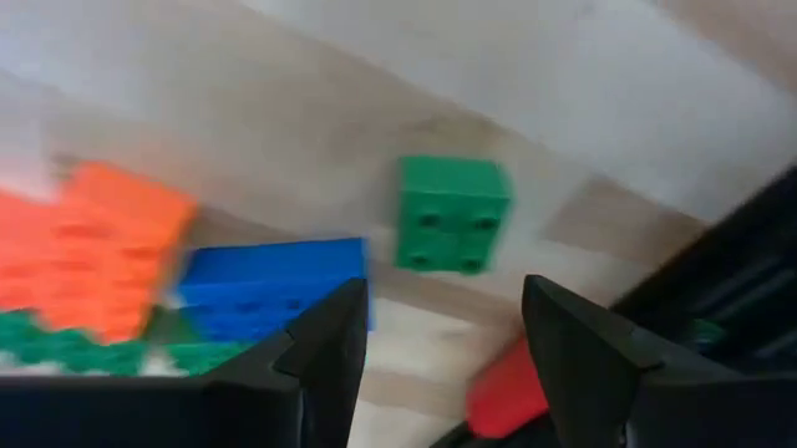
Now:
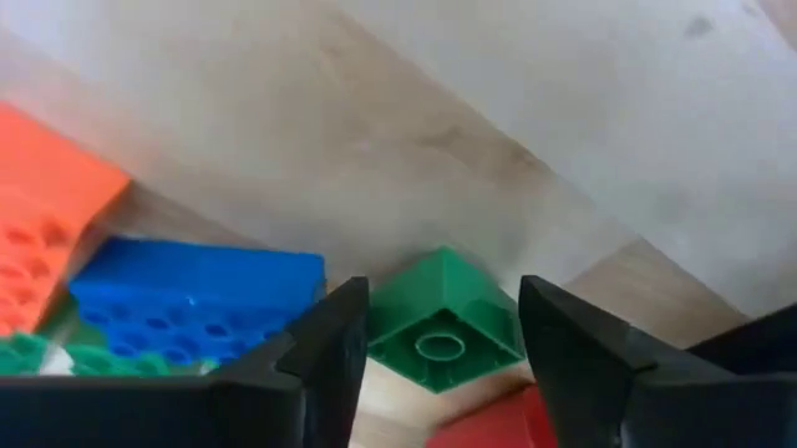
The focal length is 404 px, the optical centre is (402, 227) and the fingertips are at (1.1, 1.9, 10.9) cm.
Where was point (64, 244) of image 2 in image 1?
[150, 261]
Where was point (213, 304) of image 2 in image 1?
[290, 286]
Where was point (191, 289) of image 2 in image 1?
[270, 277]
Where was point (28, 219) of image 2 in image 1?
[122, 243]
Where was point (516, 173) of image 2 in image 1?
[491, 141]
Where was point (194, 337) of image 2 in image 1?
[278, 315]
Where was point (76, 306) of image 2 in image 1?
[175, 309]
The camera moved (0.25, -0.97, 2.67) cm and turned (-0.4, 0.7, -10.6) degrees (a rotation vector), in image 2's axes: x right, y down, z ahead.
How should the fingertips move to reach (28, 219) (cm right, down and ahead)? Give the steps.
Same point in image 1: (122, 243)
Lens distortion: small
Corrected for the turn = (122, 243) rotated by (0.4, -0.7, 10.6) degrees = (117, 188)
Shift in x = 117 − 28 = 89 px
Pixels from centre = 117 − 402 = -285 px
Depth = (focal length × move right − pixels from centre × move ahead) ÷ shift = (404 × 0.25 − (-285) × 2.67) ÷ 89 = (101 − (-760.95)) ÷ 89 = 861.95 ÷ 89 = 9.7 cm
Right of the camera = (x − centre x) × depth ÷ focal length = (28 − 402) × 9.7 ÷ 404 = -9.0 cm
Down from the camera = (y − centre y) × depth ÷ focal length = (219 − 227) × 9.7 ÷ 404 = -0.2 cm
Offset = (right, down, depth) − fingertips = (-9.0, -0.2, 9.7) − (1.1, 1.9, 10.9) = (-10.1, -2.1, -1.2) cm
Would the fingertips close on that exact spot? no
